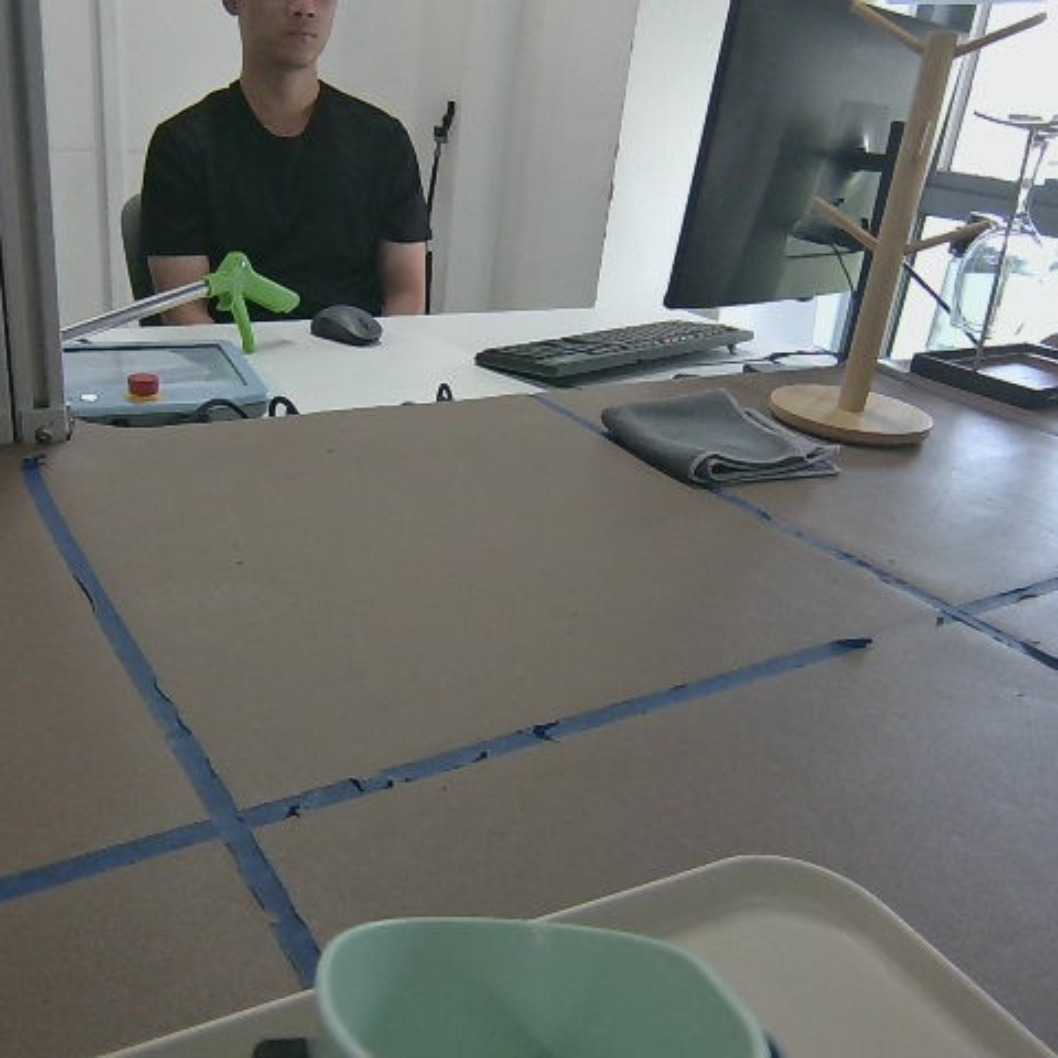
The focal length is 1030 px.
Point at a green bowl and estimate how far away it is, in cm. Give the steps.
Location: (408, 986)
Edges: (316, 987), (726, 987)
Size in the image = 726 - 316 = 410 px
True size: about 6.6 cm
Depth = focal length * true size / size in the image = 1030 * 6.6 / 410 = 16.6 cm
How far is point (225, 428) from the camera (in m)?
0.709
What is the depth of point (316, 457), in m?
0.671
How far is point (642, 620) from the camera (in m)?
0.503
